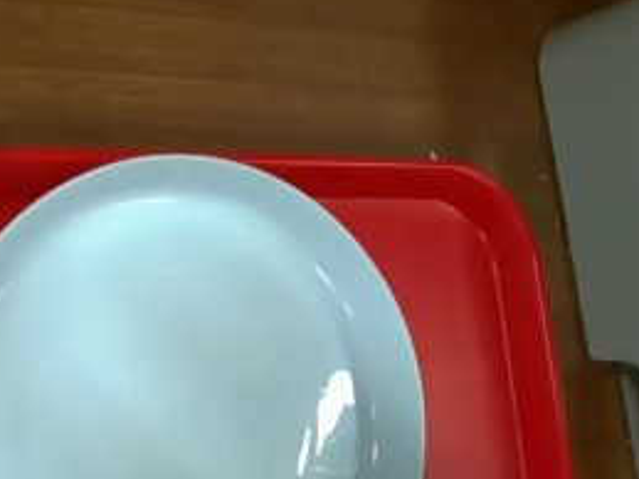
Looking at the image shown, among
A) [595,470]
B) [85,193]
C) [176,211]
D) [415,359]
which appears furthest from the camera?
[595,470]

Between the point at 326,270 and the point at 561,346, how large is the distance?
14.0 cm

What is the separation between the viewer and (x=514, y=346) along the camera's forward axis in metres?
0.372

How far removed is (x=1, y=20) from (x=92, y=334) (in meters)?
0.116

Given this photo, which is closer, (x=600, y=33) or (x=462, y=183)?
(x=462, y=183)

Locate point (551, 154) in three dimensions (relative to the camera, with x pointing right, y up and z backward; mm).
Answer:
(112, 42, -416)

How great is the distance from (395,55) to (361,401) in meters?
0.157

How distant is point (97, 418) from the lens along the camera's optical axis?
0.861 feet

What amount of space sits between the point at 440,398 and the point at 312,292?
0.077m

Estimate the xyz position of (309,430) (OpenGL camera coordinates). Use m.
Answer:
(-0.005, -0.073, -0.307)

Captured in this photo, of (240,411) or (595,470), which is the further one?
(595,470)

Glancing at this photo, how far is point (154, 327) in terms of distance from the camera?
27.9 centimetres

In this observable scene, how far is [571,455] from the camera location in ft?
1.199

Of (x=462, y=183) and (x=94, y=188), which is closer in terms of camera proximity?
(x=94, y=188)

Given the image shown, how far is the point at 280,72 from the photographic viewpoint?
33.5 centimetres

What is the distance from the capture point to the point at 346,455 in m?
0.315

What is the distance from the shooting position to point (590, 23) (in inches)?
15.98

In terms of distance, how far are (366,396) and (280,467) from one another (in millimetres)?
46

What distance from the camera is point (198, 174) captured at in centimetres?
28.5

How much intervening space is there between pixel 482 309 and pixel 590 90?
0.395 feet

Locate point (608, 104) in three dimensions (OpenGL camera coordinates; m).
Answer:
(0.131, 0.062, -0.395)

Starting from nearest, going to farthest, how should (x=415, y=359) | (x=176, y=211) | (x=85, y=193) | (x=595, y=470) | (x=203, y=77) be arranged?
(x=85, y=193)
(x=176, y=211)
(x=203, y=77)
(x=415, y=359)
(x=595, y=470)

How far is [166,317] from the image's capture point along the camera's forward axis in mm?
283
